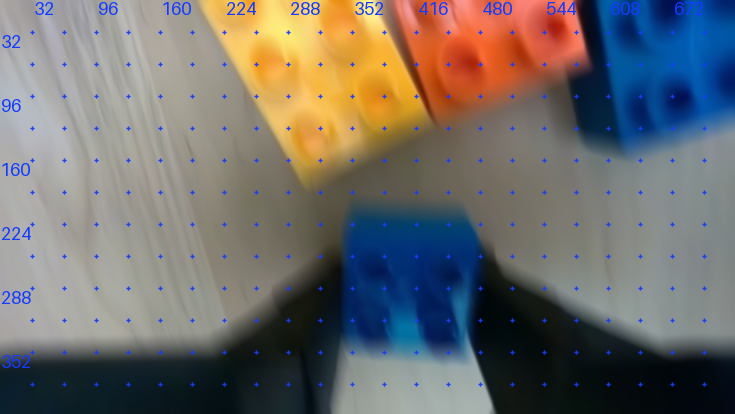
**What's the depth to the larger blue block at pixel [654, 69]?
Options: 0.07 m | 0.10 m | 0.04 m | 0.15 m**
0.07 m

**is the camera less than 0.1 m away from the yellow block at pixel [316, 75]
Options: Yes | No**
Yes

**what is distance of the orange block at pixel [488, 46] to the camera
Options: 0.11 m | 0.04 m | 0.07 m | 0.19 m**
0.07 m

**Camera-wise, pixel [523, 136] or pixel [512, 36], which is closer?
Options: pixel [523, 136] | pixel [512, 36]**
pixel [512, 36]

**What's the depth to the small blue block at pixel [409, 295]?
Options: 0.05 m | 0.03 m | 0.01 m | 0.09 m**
0.09 m

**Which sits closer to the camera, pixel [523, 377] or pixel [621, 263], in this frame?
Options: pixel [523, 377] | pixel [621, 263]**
pixel [523, 377]

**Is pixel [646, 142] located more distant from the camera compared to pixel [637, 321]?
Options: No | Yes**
No

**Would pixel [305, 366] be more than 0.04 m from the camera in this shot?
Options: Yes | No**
Yes

